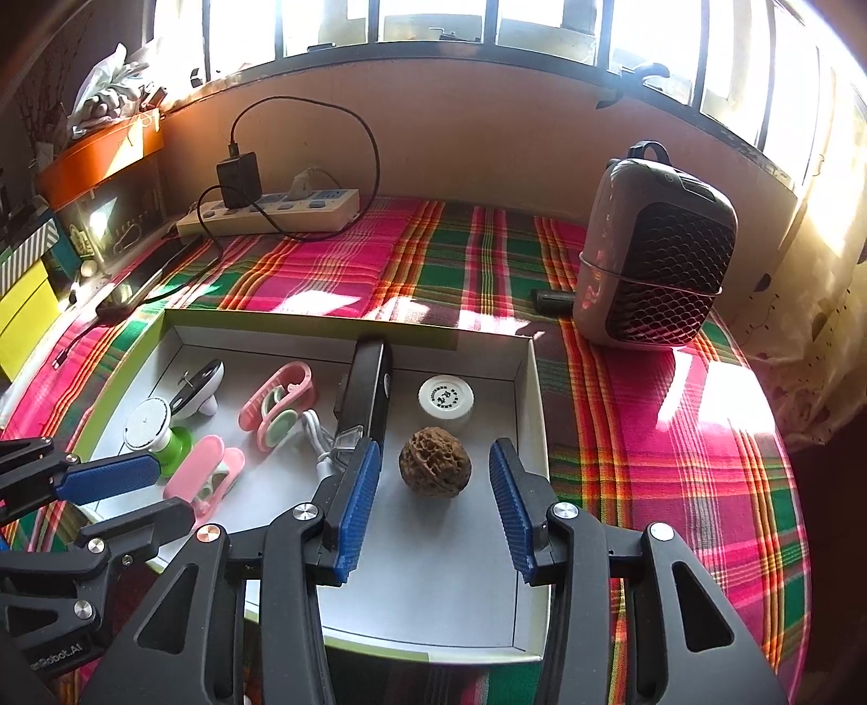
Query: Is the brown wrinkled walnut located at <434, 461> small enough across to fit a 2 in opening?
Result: Yes
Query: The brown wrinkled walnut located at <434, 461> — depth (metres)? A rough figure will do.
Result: 0.13 m
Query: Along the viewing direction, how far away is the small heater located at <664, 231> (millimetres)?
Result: 145 mm
